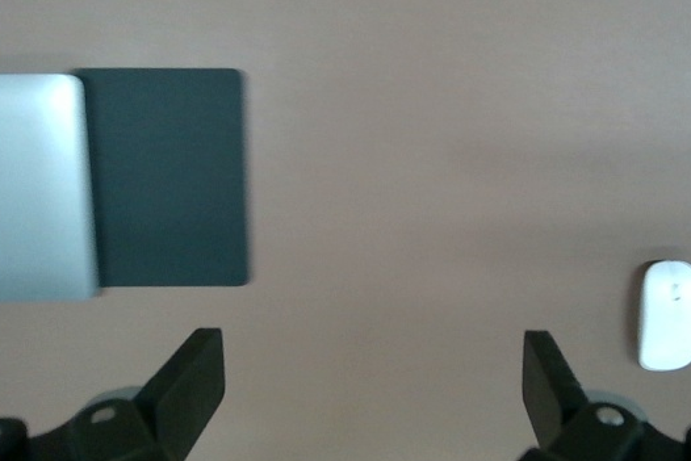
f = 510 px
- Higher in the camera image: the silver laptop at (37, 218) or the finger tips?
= the silver laptop at (37, 218)
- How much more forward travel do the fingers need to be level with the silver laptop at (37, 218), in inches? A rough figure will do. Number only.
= 12
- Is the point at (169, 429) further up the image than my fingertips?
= no
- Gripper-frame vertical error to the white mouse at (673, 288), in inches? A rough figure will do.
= down: 3
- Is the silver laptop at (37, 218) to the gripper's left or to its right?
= left
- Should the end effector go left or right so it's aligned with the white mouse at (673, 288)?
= right
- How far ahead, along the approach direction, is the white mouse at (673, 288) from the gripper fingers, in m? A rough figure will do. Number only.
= 0.32
